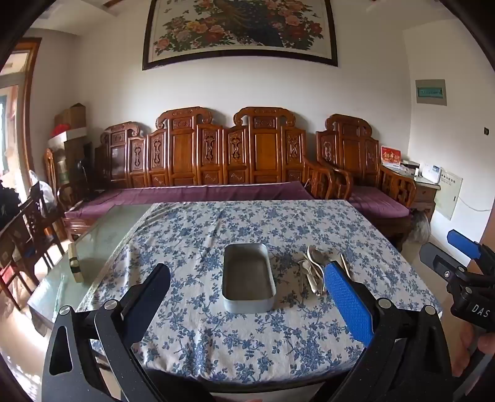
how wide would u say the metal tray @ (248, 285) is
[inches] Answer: About 5.3 inches
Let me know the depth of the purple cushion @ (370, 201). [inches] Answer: About 45.3 inches
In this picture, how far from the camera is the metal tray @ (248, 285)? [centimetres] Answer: About 47.2 centimetres
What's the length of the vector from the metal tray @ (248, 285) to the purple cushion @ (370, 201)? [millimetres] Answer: About 1136 millimetres
